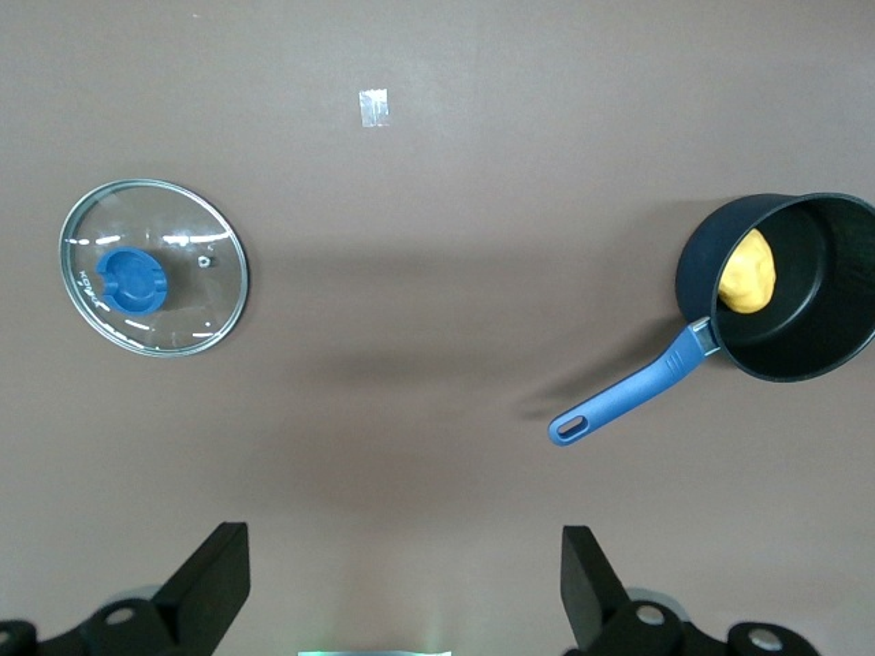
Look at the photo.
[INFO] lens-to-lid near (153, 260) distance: 45.0 cm.
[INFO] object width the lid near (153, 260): 17.2 cm.
